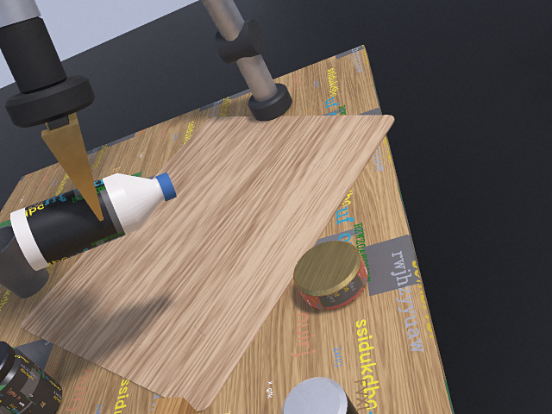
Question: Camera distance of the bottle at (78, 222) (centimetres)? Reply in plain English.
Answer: The range from the camera to the bottle at (78, 222) is 57.7 centimetres.

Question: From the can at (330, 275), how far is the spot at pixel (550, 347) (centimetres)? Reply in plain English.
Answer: Measured point to point, the can at (330, 275) and the spot at pixel (550, 347) are 104.6 centimetres apart.

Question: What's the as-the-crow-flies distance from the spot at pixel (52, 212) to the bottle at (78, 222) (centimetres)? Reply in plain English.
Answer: A straight line from the spot at pixel (52, 212) to the bottle at (78, 222) would be 2.8 centimetres long.

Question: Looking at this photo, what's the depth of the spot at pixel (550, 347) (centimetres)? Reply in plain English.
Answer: The estimated depth of the spot at pixel (550, 347) from the camera is 143.6 centimetres.

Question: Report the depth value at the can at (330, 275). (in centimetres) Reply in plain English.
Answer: The can at (330, 275) is at a depth of 65.1 centimetres.

